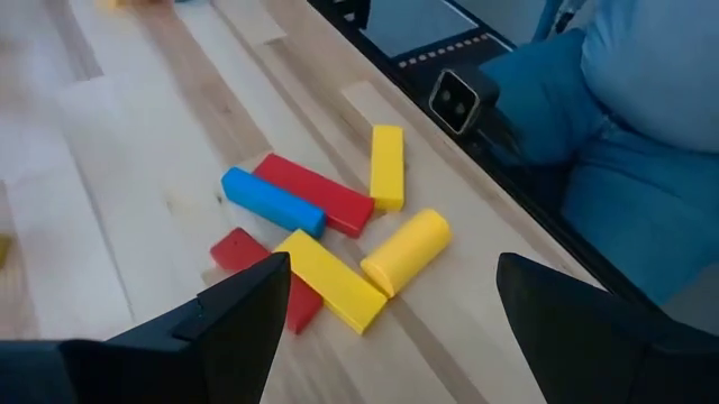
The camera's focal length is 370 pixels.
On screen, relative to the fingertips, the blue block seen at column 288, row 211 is higher.
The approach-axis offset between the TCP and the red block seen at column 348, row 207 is 14.5cm.
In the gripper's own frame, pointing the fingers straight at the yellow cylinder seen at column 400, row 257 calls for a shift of 1.3cm right and 5.1cm down.
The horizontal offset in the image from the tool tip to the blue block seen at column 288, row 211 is 6.0cm left.
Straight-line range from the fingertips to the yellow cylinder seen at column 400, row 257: 11.7cm.
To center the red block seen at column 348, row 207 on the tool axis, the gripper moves 2.0cm left and 3.3cm down.
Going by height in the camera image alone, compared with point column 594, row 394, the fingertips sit higher.
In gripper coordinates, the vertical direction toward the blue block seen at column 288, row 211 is down.
